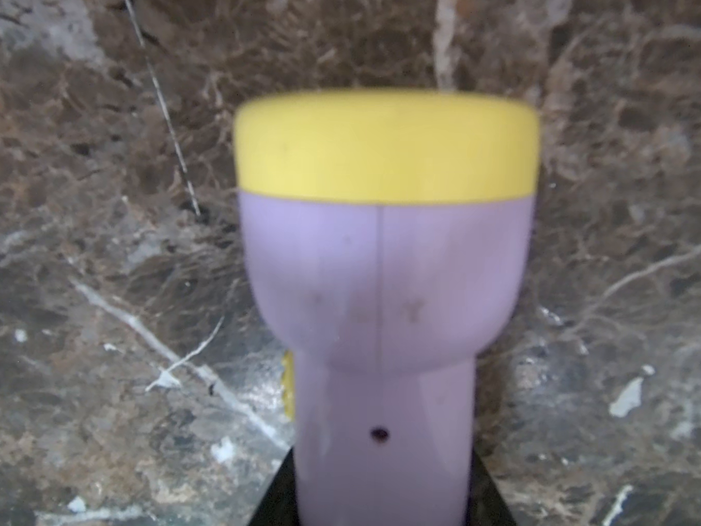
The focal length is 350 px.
In this picture, how far from the camera is the spot at pixel <21, 102>? Report lengths in inches. -> The depth is 3.7 in.
Depth of the spot at pixel <181, 4> from the viewer? Report lengths in inches. -> It's about 3.2 in away.
what is distance between the spot at pixel <181, 4> and the spot at pixel <614, 99>
Report lengths in inches. -> That's roughly 3.7 in.
how far apart the spot at pixel <39, 15> and the spot at pixel <684, 77>
Report lengths in inches. -> Estimated: 5.6 in.
Figure out whether the spot at pixel <684, 77> or the spot at pixel <173, 283> is nearer the camera. -> The spot at pixel <684, 77>, it seems.
From the camera, how far is the spot at pixel <614, 99>? Report lengths in inches. -> I'd say 2.7 in.
